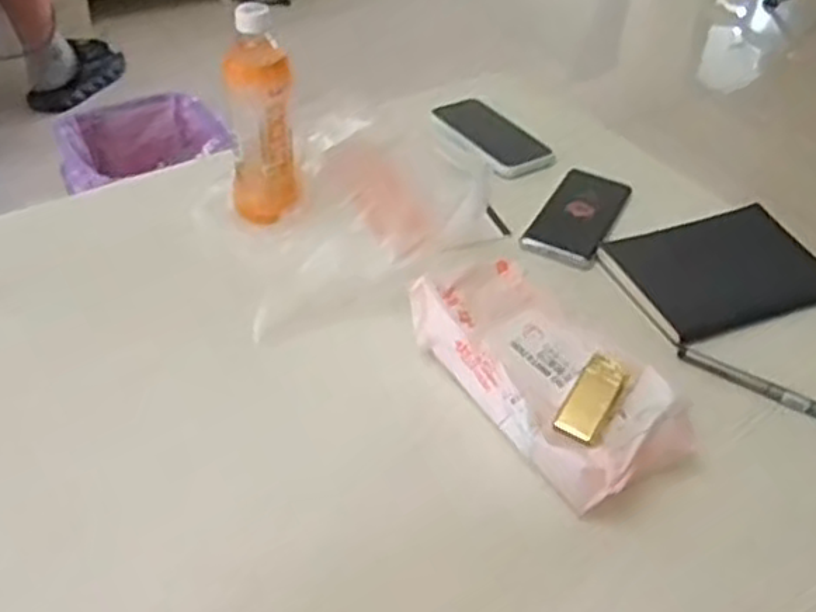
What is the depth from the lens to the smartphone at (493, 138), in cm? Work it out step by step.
Edges: (443, 105), (536, 171)
Actual span parallel to the image plane ≈ 13.3 cm
Apparent span = √((536 − 443)² + (171 − 105)²) = 114 px
Focal length ≈ 860 px
Depth = focal length × actual span / apparent span = 860 × 13.3 / 114 = 100.3 cm
